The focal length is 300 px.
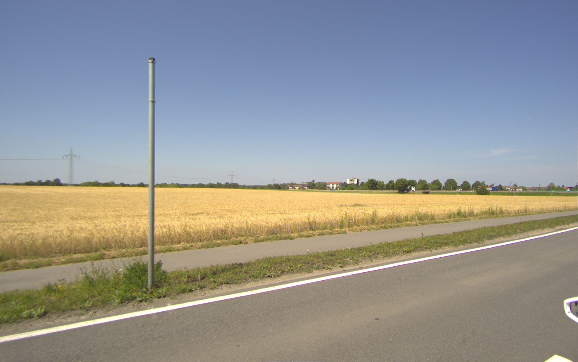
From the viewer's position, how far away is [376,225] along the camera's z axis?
15357 mm

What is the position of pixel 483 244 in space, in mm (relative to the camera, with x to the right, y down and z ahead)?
(4775, 1453, 7355)

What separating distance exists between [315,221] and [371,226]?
2.92 metres

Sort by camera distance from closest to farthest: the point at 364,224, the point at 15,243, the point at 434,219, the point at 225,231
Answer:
the point at 15,243
the point at 225,231
the point at 364,224
the point at 434,219

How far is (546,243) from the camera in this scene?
759cm

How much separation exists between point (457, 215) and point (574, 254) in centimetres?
1506

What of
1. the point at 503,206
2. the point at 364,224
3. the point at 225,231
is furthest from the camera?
the point at 503,206

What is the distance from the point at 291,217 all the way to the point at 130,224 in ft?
22.0

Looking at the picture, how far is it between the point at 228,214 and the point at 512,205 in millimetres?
27715

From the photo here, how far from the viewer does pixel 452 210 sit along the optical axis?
21.8 m

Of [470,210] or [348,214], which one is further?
[470,210]

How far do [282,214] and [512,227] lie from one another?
29.6ft

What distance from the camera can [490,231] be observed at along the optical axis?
907 centimetres

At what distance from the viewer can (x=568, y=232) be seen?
930 centimetres

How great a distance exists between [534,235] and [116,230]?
13.1 meters

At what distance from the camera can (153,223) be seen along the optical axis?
11125mm

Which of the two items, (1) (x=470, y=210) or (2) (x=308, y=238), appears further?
(1) (x=470, y=210)

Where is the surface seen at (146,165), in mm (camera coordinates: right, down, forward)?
(-2021, -237, 4149)

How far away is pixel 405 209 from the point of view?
19.0 meters

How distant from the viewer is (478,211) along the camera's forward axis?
942 inches

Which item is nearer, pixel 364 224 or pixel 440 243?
pixel 440 243

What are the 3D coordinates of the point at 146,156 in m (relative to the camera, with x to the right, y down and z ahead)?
(-2.01, -0.36, 4.13)

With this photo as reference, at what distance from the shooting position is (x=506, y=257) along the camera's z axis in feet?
20.0
